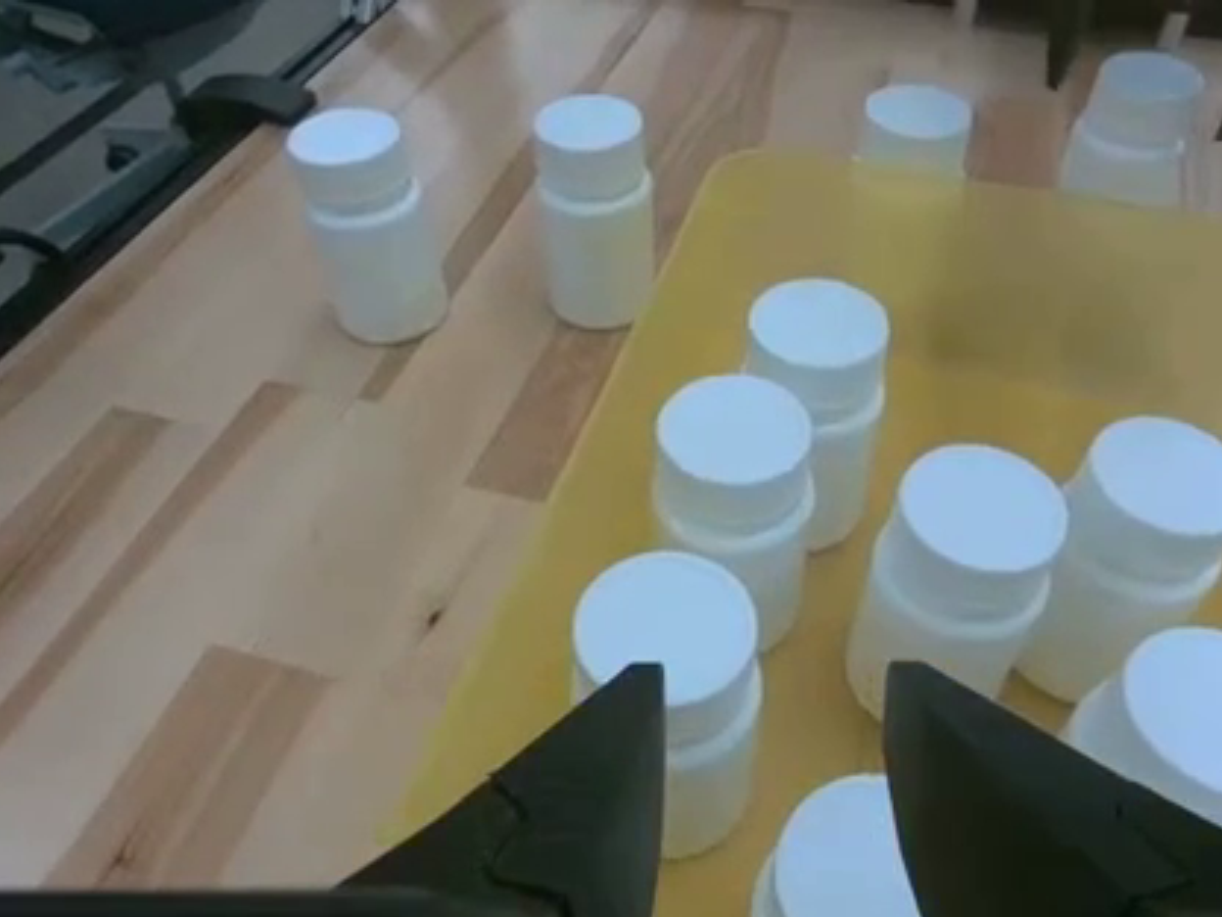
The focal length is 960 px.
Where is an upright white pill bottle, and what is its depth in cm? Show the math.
Position in the image: (1144, 104)
Edge pixels: (1081, 113), (1190, 137)
Apparent size = √((1190 − 1081)² + (137 − 113)²) = 112 px
Physical size ≈ 3.8 cm
Depth = focal length × physical size ÷ apparent size = 960 × 3.8 ÷ 112 = 32.6 cm
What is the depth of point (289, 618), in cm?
26.9
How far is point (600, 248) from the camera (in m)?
0.322
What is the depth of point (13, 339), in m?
0.341
